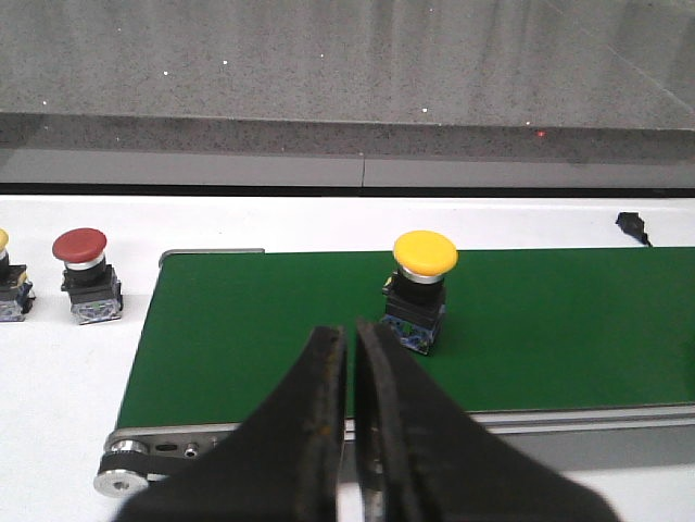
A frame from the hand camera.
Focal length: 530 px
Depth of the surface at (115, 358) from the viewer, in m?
0.420 metres
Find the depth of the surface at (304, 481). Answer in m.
0.057 metres
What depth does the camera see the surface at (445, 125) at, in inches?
22.2 inches
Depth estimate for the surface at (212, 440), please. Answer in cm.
29.8 centimetres
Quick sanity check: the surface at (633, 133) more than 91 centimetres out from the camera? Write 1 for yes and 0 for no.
0
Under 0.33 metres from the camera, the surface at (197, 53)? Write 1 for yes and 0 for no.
0
